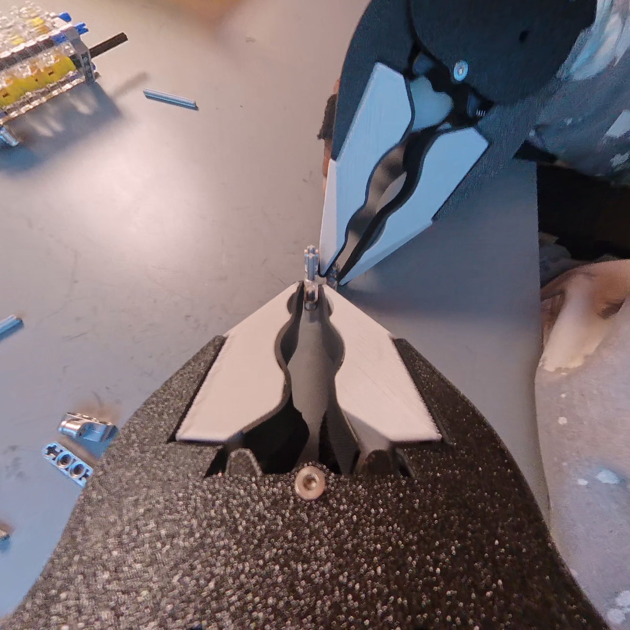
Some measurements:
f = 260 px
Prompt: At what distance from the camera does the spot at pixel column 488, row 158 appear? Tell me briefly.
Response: About 13.1 centimetres from the camera.

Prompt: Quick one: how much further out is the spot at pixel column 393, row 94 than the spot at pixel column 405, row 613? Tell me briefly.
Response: 8.0 centimetres behind.

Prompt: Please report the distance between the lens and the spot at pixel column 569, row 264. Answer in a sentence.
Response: The spot at pixel column 569, row 264 sits about 24.2 centimetres away.

